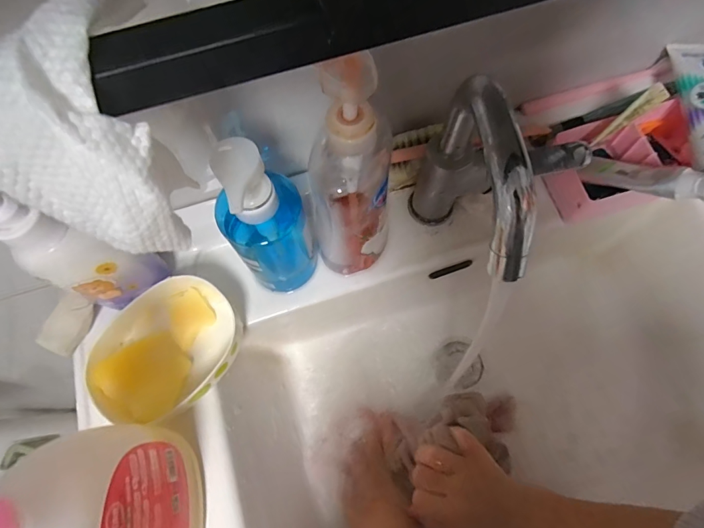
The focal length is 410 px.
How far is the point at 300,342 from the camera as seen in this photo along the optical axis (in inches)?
20.91

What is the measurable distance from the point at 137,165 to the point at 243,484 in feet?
1.08

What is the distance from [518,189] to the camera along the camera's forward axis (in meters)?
0.24

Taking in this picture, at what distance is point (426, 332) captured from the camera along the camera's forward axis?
54.7cm

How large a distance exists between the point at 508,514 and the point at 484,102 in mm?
358

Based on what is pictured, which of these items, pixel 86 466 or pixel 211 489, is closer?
pixel 86 466

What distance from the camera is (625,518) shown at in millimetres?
339

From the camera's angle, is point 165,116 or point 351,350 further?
point 351,350

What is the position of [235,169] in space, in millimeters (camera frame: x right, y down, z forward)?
(-73, -59, 255)

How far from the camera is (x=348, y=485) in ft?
1.50

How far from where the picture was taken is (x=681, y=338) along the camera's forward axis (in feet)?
1.51

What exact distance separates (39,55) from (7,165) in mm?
40

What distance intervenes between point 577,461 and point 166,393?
1.504ft

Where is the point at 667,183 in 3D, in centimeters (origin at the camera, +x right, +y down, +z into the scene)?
(27.5, -7.0, 35.6)

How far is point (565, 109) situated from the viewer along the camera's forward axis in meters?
0.45

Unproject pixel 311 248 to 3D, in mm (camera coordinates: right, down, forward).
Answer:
(-40, -15, 398)

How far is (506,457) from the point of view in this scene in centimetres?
47.9

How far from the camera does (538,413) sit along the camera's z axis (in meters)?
0.50

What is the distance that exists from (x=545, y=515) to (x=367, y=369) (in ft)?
0.78

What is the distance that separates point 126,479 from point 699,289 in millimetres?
563

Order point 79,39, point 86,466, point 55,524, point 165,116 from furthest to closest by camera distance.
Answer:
point 165,116 > point 86,466 > point 55,524 > point 79,39

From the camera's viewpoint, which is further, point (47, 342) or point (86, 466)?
point (47, 342)

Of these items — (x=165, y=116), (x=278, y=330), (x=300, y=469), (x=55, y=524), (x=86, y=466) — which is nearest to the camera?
(x=55, y=524)
